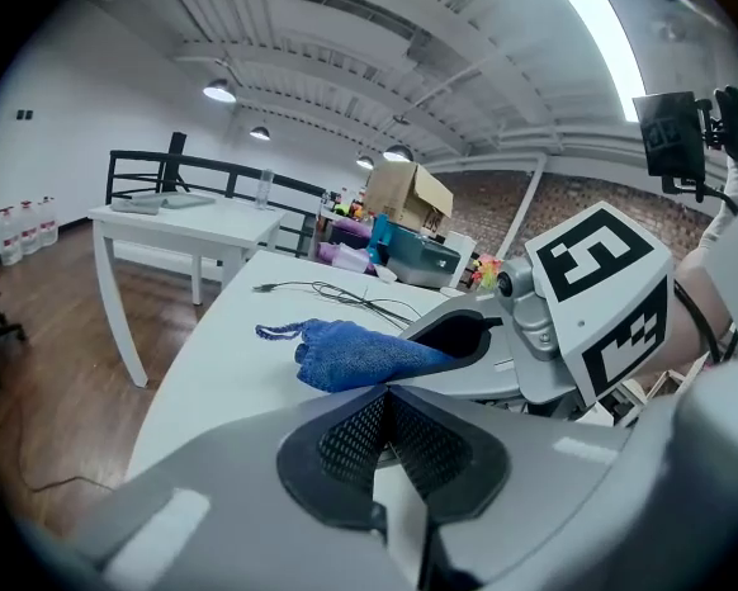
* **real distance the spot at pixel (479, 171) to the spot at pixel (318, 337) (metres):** 3.78
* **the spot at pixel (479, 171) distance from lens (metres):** 2.61
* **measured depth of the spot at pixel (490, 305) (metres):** 0.13
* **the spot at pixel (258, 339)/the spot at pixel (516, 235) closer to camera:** spot at pixel (258, 339)
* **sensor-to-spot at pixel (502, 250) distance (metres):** 2.06
